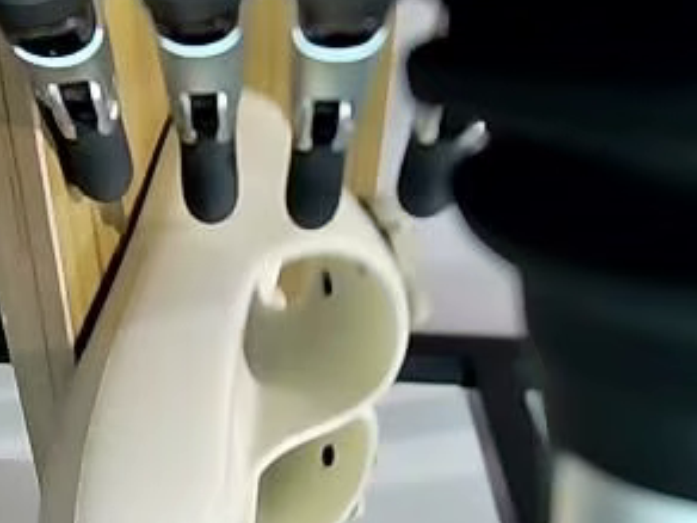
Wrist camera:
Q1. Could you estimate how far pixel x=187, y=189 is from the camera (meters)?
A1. approx. 0.164m

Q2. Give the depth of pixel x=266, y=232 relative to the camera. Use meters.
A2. approx. 0.194m

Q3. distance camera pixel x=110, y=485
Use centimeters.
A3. approx. 16.3cm

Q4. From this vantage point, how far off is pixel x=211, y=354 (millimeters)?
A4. approx. 179mm

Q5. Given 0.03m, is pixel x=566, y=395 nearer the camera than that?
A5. no

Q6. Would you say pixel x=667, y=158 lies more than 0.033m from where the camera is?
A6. yes

